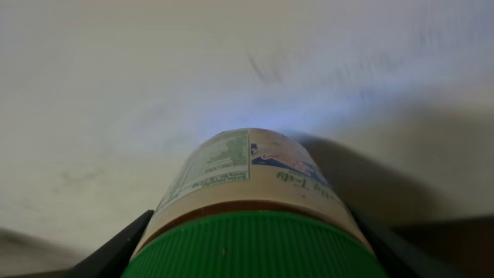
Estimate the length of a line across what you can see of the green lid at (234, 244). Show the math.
Actual size ~ 5.5 cm
Opposite edges: (148, 244), (360, 244)
Size in the image = 360 - 148 = 212 px
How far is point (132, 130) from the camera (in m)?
0.173
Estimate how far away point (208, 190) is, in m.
0.073
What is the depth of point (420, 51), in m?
0.110
